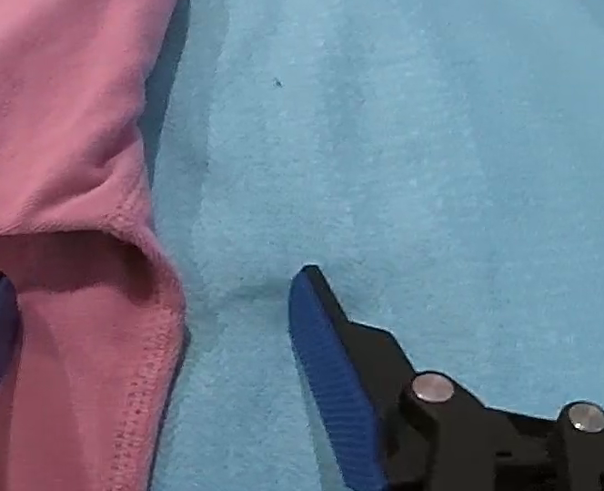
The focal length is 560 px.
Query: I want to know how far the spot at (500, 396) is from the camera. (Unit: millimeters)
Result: 112
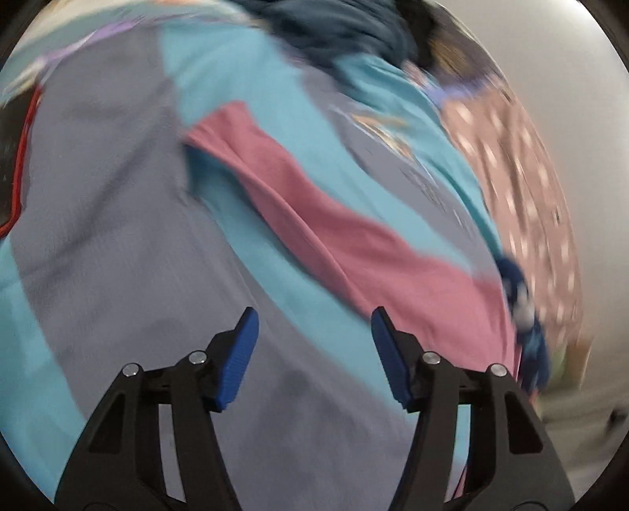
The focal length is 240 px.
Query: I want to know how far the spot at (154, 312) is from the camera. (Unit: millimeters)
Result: 118
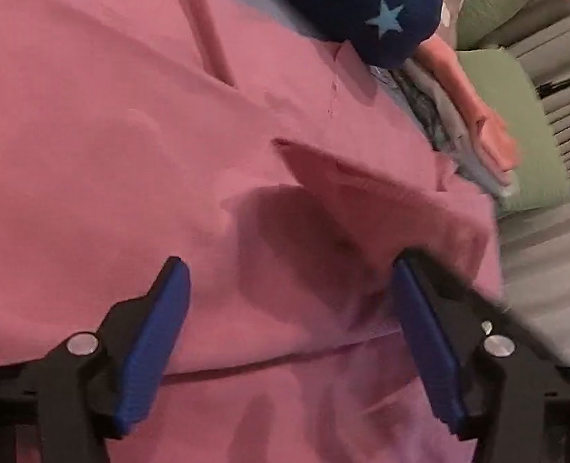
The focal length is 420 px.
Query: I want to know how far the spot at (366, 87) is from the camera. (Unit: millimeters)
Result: 296
